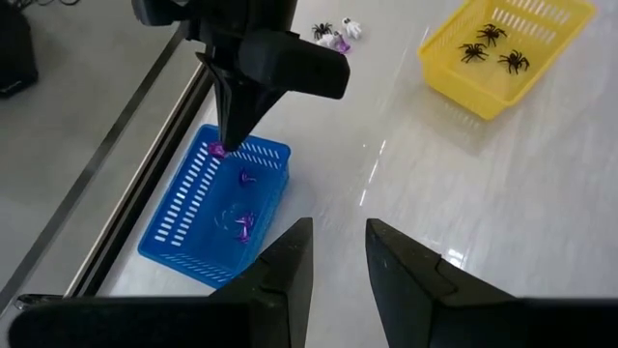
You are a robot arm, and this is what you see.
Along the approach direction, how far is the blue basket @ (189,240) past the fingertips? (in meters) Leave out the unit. 0.215
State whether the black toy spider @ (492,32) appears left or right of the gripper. right
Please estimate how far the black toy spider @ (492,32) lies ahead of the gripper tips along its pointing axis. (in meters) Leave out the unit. 0.328
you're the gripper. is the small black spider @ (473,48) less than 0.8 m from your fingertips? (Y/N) Y
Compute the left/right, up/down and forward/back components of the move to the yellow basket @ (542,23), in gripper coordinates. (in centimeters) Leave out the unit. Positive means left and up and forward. [-25.4, 10.0, 30.0]
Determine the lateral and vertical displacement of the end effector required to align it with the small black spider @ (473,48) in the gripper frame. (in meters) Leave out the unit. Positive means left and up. [-0.189, 0.073]
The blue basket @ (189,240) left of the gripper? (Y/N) Y
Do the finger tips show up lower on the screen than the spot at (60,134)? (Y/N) Y
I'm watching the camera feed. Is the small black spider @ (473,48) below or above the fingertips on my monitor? above
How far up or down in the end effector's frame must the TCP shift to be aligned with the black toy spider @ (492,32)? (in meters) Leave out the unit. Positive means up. 0.093
